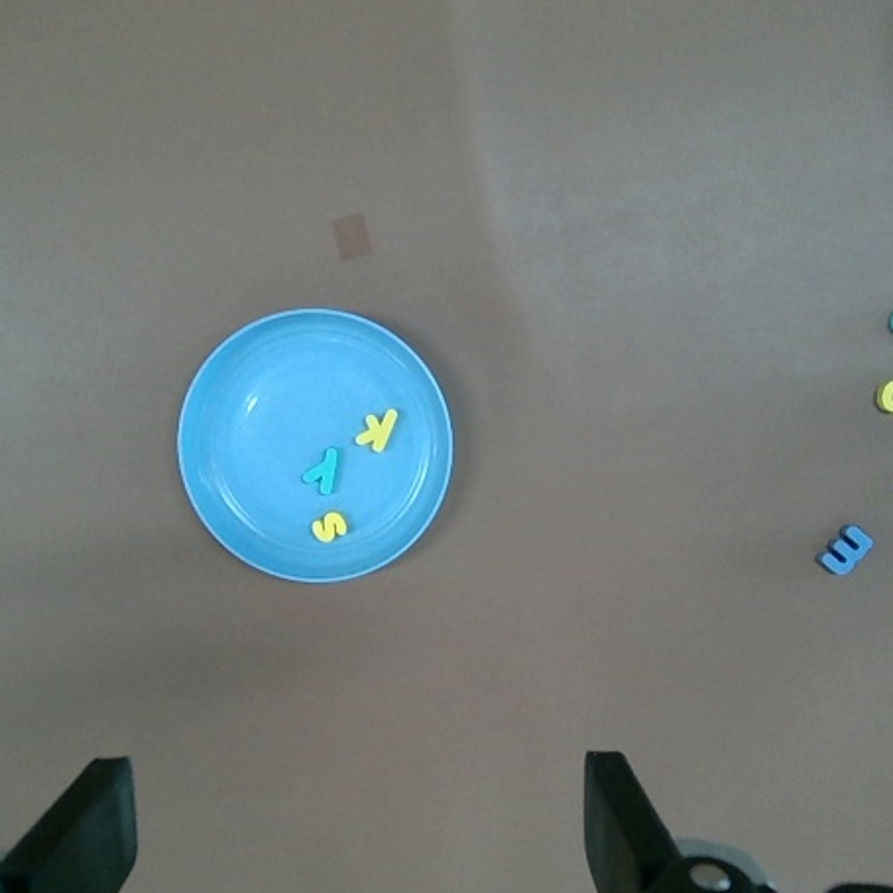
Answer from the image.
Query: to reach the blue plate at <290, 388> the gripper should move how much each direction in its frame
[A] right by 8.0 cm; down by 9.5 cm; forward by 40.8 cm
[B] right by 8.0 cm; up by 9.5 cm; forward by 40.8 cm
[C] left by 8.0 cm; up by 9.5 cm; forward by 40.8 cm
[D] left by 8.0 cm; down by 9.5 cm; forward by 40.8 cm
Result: C
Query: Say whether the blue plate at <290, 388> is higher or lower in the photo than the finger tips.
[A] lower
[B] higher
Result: B
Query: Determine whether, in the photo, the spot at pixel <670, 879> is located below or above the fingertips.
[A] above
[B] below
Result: B
